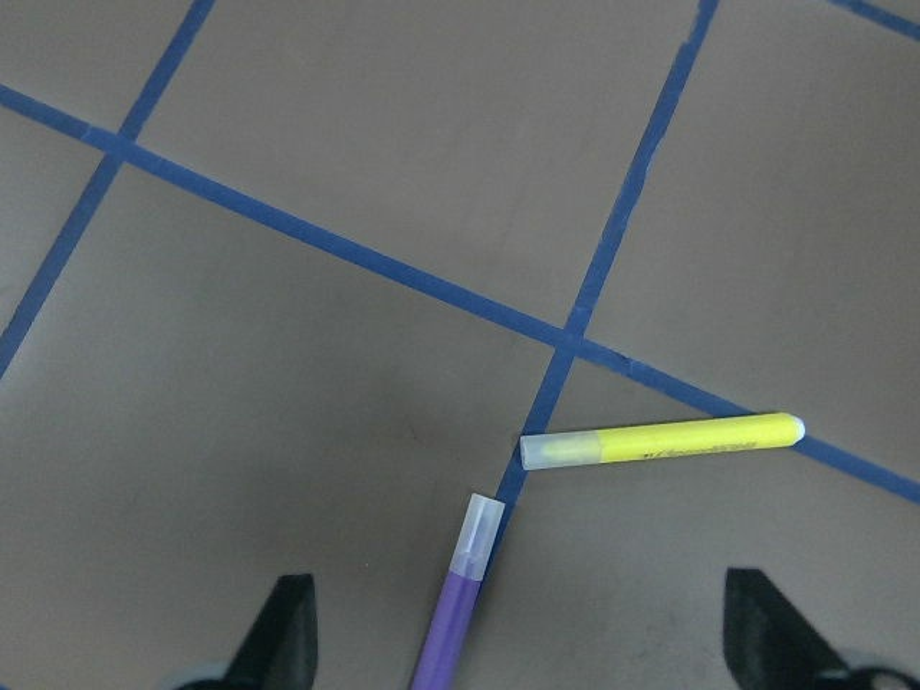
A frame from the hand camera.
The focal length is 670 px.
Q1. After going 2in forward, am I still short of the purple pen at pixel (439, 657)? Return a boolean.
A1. true

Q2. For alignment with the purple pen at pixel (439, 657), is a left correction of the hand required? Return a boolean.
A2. true

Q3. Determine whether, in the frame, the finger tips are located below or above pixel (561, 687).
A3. above

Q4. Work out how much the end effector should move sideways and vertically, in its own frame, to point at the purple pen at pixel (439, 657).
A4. left 0.9in, down 3.5in

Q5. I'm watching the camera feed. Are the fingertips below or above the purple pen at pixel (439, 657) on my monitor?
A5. above

